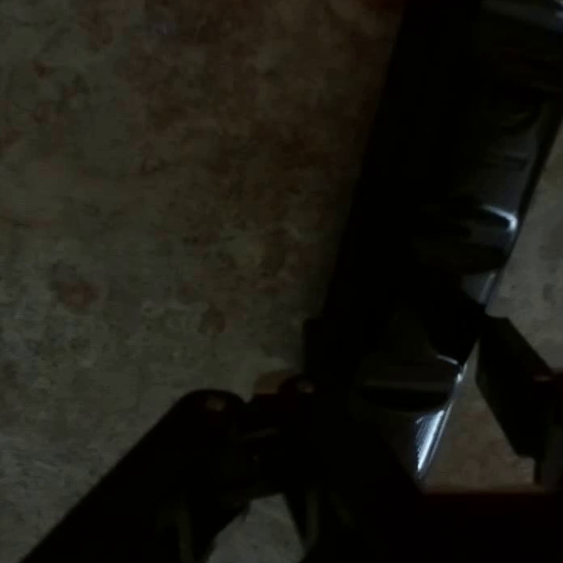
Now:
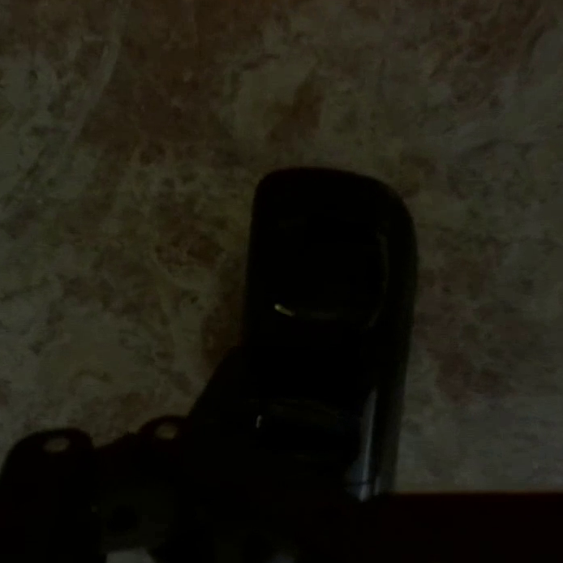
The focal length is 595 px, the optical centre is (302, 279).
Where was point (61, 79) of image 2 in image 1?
out of view
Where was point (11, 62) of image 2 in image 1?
out of view
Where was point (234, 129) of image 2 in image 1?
out of view
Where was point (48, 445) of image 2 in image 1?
on the gripper
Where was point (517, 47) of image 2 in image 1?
out of view
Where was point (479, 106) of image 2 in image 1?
out of view
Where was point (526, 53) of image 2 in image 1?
out of view
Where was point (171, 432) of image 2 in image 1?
on the gripper
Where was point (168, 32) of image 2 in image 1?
out of view
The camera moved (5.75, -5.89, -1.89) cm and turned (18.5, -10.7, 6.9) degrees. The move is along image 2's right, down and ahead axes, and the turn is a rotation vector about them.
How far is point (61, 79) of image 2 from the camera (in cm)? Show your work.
Same point in image 1: out of view, so can't triangulate
Estimated depth ≈ 17.6 cm
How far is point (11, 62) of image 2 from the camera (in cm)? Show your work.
Same point in image 1: out of view, so can't triangulate
Estimated depth ≈ 17.6 cm
